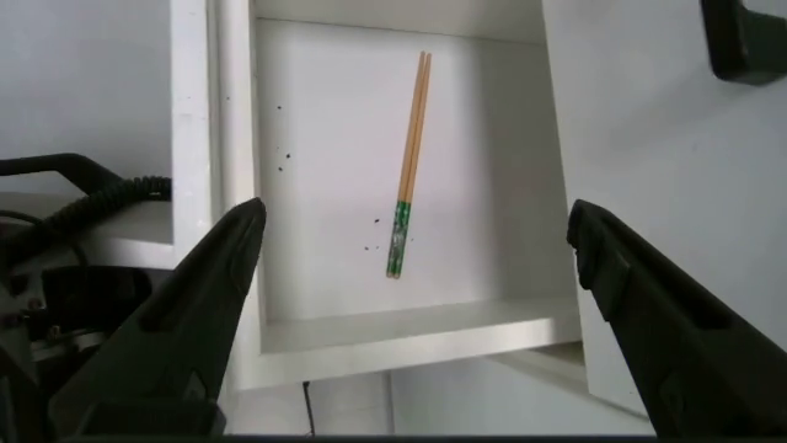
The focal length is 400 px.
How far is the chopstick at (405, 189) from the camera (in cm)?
40.2
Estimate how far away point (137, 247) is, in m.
0.446
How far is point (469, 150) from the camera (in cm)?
40.4
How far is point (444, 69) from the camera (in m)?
0.408
